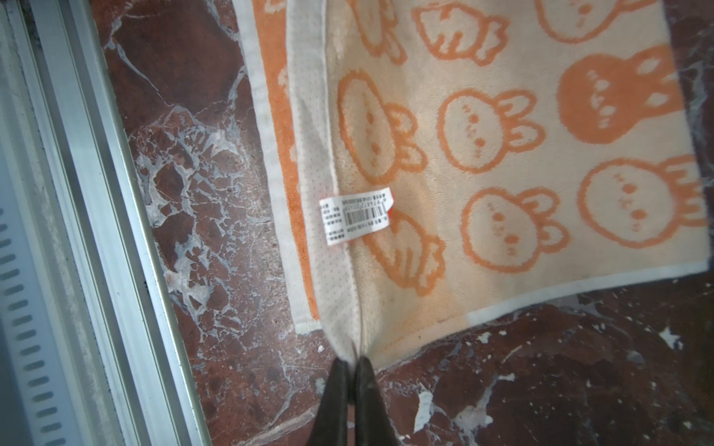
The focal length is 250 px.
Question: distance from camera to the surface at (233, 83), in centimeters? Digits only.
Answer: 17.6

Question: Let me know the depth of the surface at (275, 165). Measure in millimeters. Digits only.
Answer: 171

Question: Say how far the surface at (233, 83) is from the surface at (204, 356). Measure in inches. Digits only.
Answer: 7.1

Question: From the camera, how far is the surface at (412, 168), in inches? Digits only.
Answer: 5.6

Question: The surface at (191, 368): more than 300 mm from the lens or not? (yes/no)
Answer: No.

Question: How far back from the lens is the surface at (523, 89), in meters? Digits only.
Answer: 0.150

